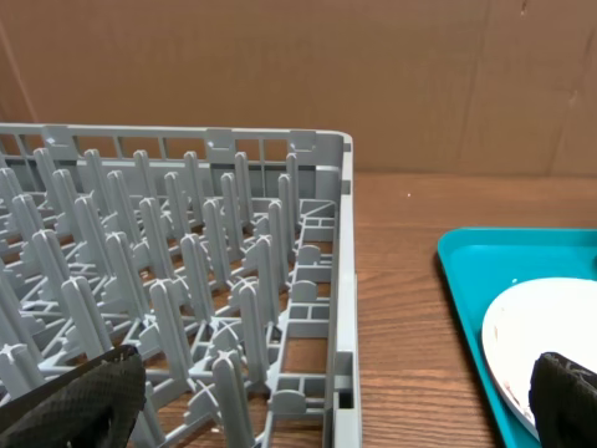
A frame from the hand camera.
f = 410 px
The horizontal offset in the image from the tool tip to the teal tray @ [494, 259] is 16.2 centimetres right.
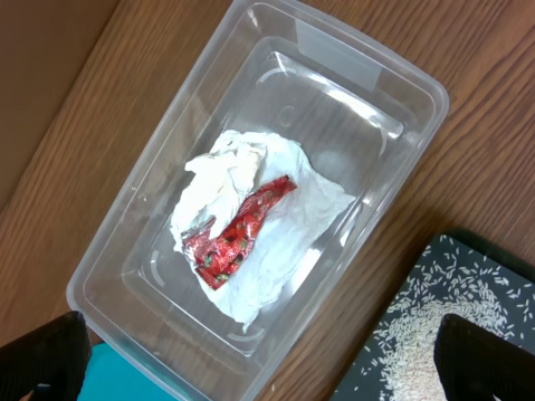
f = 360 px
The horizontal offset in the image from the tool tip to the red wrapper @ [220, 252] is 4.3 centimetres left.
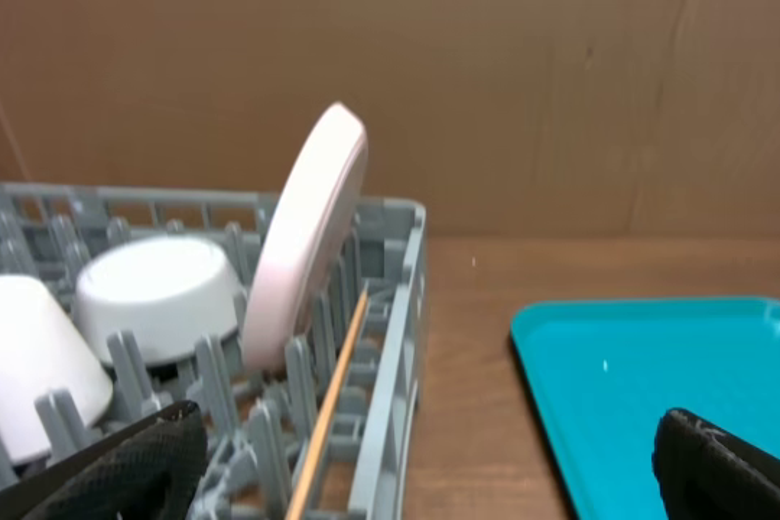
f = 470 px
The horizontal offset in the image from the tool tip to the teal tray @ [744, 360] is 27.3 centimetres right.
